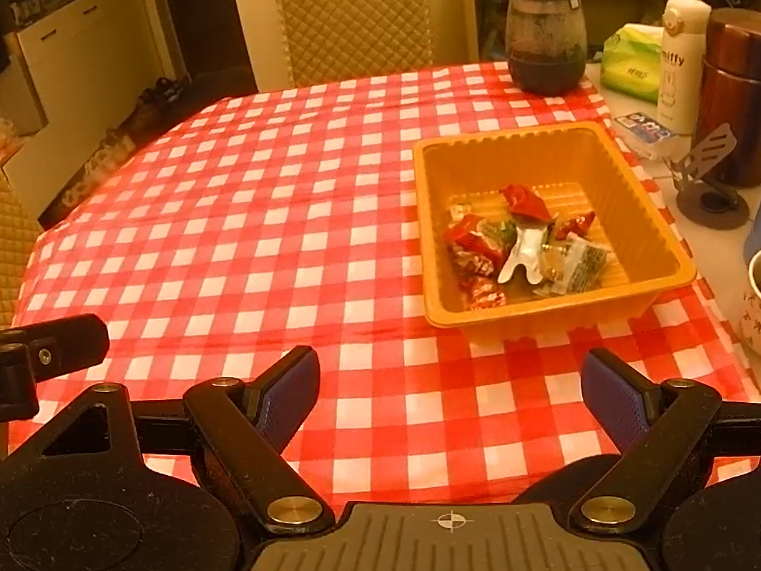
width across the yellow plastic tray = 8.4 inches
the yellow plastic tray depth from viewpoint = 23.7 inches
measured depth of the white bottle = 23.3 inches
true distance the yellow plastic tray at x=573, y=163 to the white bottle at x=684, y=21 = 9.5 inches
